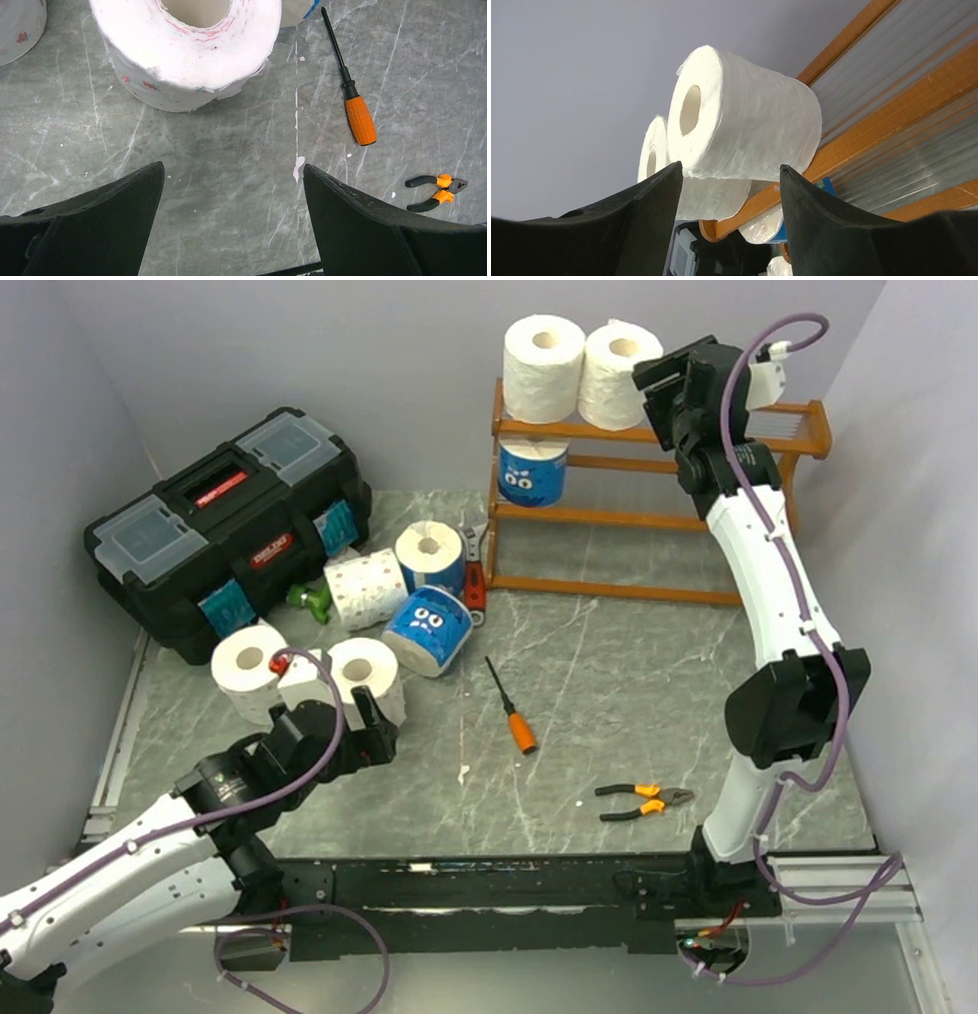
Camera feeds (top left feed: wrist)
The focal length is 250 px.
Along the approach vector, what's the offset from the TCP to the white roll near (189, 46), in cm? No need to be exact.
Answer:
5 cm
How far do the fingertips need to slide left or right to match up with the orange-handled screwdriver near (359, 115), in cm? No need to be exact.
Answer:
right by 15 cm
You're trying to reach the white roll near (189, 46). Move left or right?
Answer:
left
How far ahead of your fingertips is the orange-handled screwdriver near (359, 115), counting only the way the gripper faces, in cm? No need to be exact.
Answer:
14 cm
